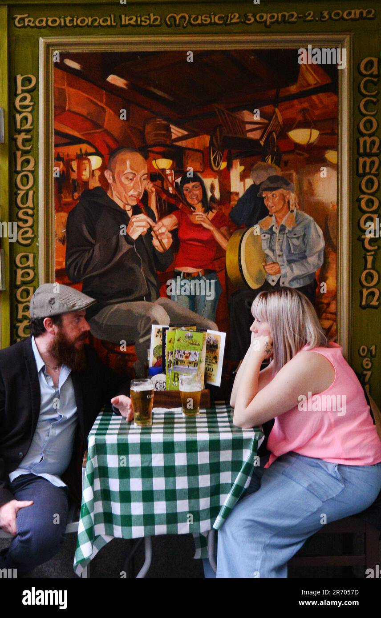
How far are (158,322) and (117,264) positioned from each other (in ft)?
1.29

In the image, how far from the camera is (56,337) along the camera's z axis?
7.61ft

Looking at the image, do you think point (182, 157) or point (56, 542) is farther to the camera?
point (182, 157)

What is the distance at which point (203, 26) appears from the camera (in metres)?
2.63

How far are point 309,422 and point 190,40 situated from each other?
2072 mm

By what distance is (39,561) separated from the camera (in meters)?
1.99

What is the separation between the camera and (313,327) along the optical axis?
82.6 inches

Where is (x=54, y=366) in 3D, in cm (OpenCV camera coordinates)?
(-65, 28, 234)

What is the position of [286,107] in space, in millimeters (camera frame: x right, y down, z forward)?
(524, -1097, 2639)

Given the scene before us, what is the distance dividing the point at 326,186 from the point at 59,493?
6.73ft

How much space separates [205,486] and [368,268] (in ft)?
4.99

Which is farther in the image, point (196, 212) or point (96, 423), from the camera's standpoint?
point (196, 212)

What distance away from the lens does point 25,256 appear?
2719mm

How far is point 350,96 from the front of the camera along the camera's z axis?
2.63 m

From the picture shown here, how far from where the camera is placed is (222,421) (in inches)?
86.9

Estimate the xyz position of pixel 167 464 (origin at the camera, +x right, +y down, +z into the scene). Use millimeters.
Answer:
(-93, 622, 1941)

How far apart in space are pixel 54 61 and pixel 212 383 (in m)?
1.96

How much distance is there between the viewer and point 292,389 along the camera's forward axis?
1963 mm

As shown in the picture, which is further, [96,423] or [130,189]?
[130,189]

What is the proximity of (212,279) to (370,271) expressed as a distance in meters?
0.88

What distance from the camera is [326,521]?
1948 mm
